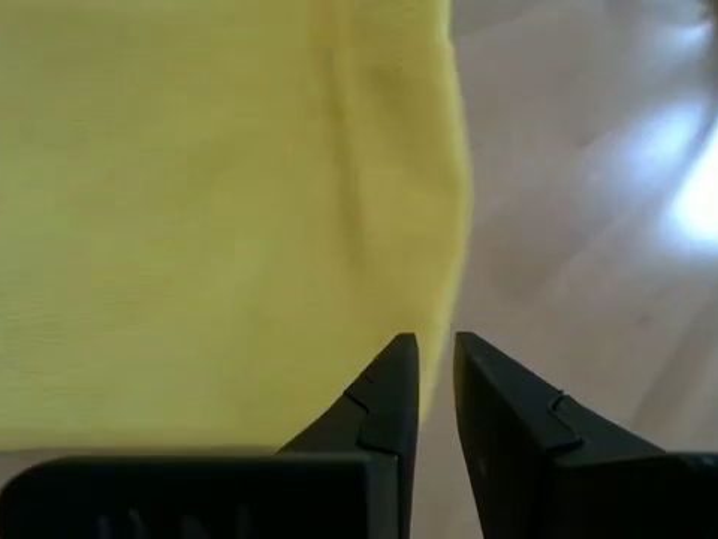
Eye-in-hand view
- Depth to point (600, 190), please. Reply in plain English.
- Point (600, 190) appears at a camera distance of 30.8 cm.
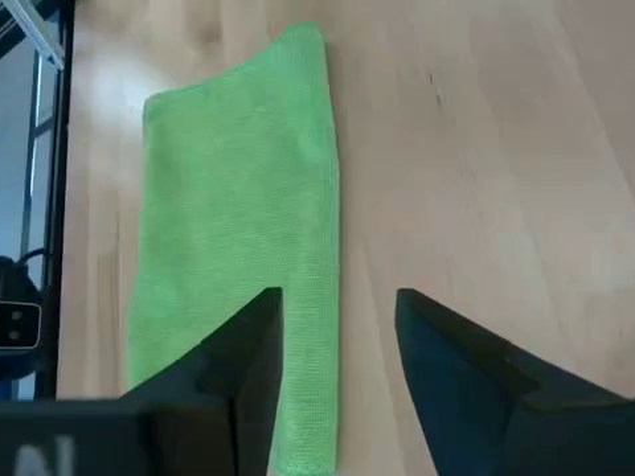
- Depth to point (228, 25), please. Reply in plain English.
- Point (228, 25) appears at a camera distance of 37.7 cm.
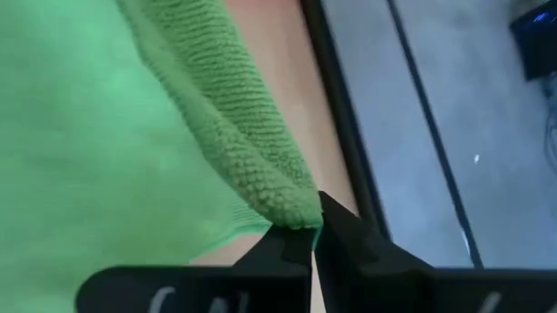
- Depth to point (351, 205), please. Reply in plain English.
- Point (351, 205) appears at a camera distance of 32.4 cm.
